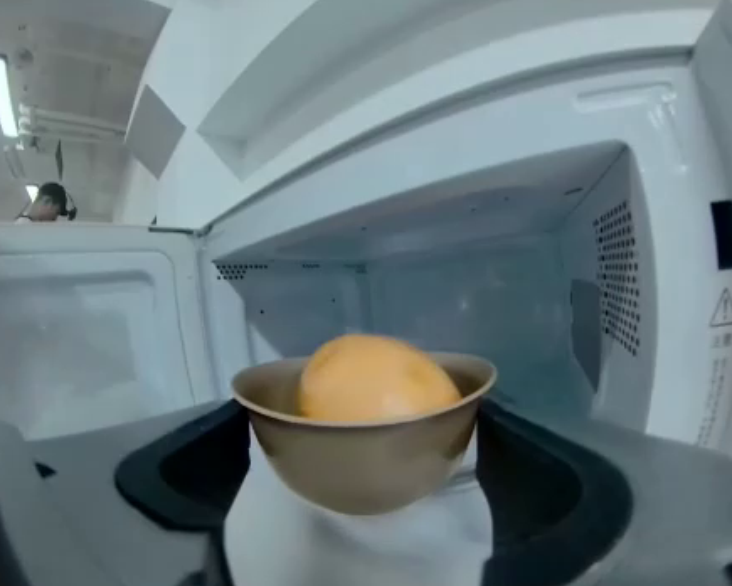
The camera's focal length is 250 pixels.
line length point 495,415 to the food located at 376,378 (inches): 1.5
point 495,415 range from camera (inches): 2.7
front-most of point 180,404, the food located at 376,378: food located at 376,378
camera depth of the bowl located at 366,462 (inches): 2.4
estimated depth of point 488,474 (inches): 2.7
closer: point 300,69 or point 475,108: point 475,108
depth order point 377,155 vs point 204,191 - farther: point 204,191
